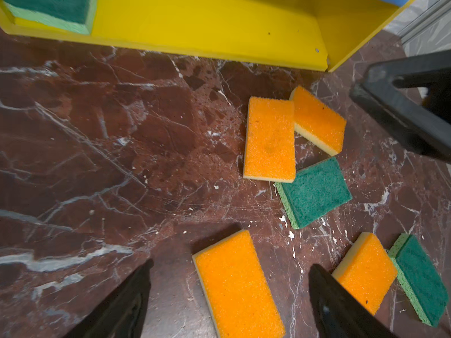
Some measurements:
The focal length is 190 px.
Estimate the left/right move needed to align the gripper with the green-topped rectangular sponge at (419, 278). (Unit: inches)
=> 12.6 right
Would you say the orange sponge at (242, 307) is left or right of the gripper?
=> right
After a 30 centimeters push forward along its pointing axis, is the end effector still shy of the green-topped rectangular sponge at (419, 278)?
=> no
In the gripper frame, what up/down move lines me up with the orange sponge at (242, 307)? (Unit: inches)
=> 5.4 down
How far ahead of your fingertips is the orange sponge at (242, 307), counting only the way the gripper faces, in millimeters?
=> 62
